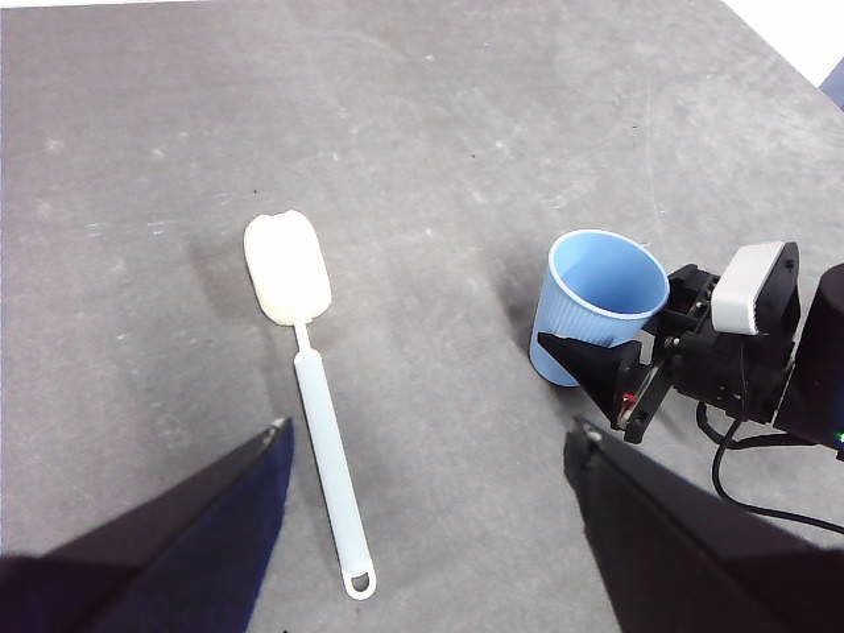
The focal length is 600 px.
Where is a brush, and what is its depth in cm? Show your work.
Location: (315, 408)
Opposite edges: (272, 215), (375, 586)
Size in pixels = √((375 − 272)² + (586 − 215)²) = 385 px
Physical size ≈ 26.9 cm
Depth = focal length × physical size / size in pixels = 600 × 26.9 / 385 = 41.9 cm
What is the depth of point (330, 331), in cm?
47.3
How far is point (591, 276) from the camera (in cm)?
47.1
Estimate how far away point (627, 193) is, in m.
0.658
